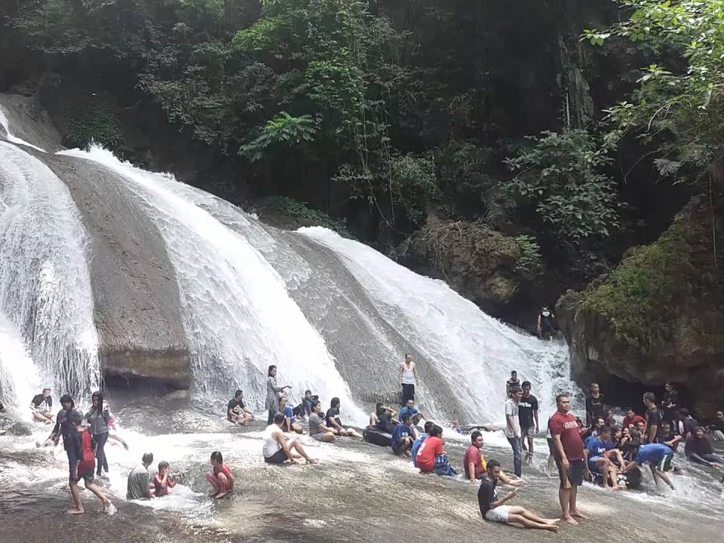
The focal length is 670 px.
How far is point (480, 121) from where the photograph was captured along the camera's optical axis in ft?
86.0

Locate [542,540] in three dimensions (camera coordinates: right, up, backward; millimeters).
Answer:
(1911, -2854, -7218)

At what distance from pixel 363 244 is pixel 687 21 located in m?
13.0

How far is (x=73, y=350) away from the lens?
483 inches

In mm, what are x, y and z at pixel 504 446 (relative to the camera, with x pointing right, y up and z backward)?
(2735, -3354, -13024)

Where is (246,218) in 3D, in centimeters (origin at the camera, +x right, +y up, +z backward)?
(-348, 161, -2008)

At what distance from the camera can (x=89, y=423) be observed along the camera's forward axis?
27.2 feet

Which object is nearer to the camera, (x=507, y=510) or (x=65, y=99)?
(x=507, y=510)

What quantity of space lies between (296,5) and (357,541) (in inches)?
995

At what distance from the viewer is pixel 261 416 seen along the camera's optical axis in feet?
43.2

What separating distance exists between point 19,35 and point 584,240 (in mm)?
23912

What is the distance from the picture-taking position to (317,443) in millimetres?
11327

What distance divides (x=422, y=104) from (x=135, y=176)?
39.6ft

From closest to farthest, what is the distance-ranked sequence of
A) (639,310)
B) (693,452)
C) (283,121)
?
(693,452), (639,310), (283,121)

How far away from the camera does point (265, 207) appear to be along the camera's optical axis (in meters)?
26.3

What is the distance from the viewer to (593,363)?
56.7 feet

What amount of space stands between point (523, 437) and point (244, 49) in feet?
73.7

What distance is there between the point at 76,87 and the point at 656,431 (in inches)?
1017

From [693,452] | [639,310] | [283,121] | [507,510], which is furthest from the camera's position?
[283,121]

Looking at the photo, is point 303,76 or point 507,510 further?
point 303,76

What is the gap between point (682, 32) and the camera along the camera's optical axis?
13607 millimetres

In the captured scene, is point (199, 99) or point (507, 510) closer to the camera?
point (507, 510)

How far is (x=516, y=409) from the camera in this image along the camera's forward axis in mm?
10842
